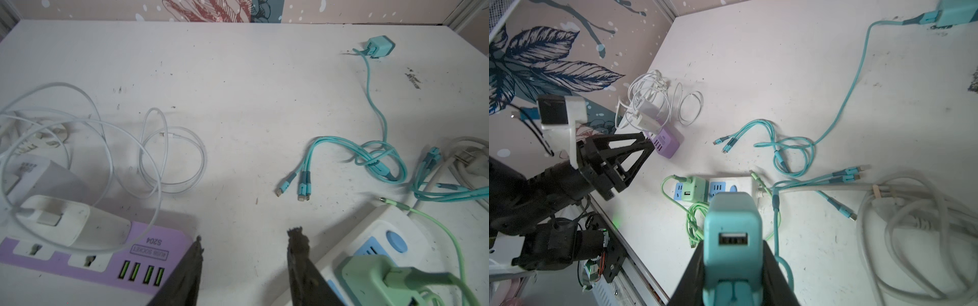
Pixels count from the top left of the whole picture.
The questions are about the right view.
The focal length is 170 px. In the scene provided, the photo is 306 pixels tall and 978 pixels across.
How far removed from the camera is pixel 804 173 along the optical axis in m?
0.280

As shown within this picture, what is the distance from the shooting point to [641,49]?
2.279ft

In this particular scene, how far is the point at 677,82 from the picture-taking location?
545 millimetres

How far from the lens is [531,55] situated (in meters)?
0.485

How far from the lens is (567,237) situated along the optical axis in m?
0.363

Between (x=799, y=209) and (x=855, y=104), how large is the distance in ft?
0.605

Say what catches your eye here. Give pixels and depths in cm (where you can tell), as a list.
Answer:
- teal plug (733, 225): 7.4 cm
- green plug (694, 189): 28.6 cm
- grey cord (912, 212)

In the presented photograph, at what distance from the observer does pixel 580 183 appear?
254mm

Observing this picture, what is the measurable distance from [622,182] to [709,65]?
36.9 centimetres

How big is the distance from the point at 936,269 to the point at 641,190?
0.537 metres

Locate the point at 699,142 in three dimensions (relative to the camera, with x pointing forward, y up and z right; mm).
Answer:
(416, 18, -81)

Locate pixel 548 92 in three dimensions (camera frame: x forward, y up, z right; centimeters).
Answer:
(52.7, 16.7, -56.6)

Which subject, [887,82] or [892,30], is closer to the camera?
[887,82]

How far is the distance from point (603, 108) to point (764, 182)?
67.0 cm

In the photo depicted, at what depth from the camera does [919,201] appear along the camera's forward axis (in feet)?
0.643

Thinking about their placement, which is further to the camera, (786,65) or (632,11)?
(632,11)

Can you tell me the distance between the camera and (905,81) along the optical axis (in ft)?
0.840

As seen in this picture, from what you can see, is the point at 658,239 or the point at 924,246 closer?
the point at 924,246
